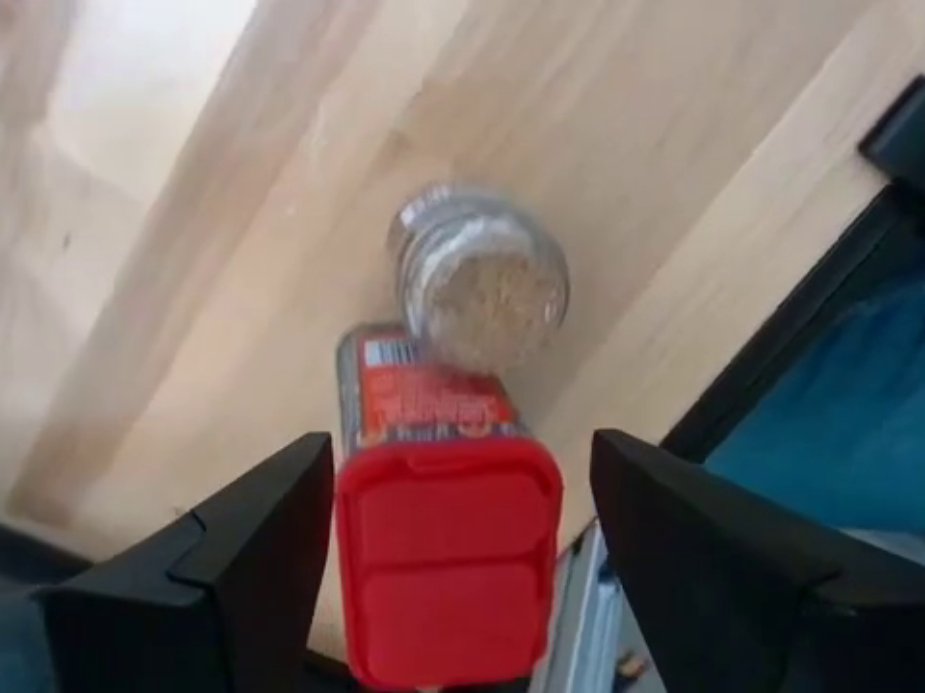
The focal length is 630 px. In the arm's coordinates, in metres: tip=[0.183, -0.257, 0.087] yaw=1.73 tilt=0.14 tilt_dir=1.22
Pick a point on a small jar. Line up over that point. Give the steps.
Small jar: pixel (482, 285)
Where the gripper would land: (393, 293)
Error right in the picture ≈ 0.013 m
Error up in the picture ≈ 0.021 m
Picture right, in the arm's axes = (cos(yaw), sin(yaw)) = (cos(1.73), sin(1.73)) = (-0.159, 0.987)
Picture up, in the arm's axes = (-sin(yaw), cos(yaw)) = (-0.987, -0.159)
Move = error right × picture right + error up × picture up = 0.013 × (-0.159, 0.987) + 0.021 × (-0.987, -0.159) = (-0.023, 0.009) m
Target = tip + move = (0.183, -0.257) + (-0.023, 0.009) = (0.160, -0.248) m
Length of the move = √((-0.023)² + 0.009²) = 0.025 m
Lined up before the move (within 0.02 m)? 0.025 ≥ 0.02, so no
